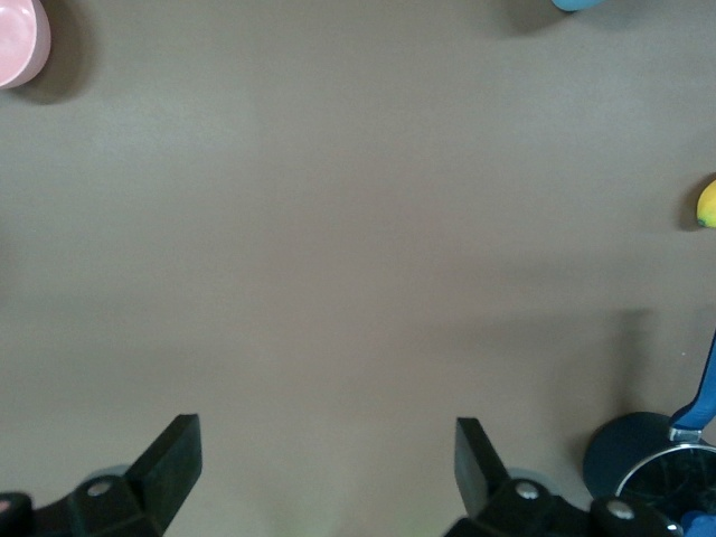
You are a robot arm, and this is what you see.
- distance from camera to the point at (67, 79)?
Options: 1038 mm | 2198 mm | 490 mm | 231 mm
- 490 mm
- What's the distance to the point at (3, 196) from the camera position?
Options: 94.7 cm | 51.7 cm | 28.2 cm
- 51.7 cm
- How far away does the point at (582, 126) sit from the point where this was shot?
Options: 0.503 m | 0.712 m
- 0.503 m
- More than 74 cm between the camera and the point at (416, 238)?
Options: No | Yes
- No
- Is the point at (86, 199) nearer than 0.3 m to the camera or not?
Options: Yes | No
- No
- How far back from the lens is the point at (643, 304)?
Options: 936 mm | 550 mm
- 550 mm
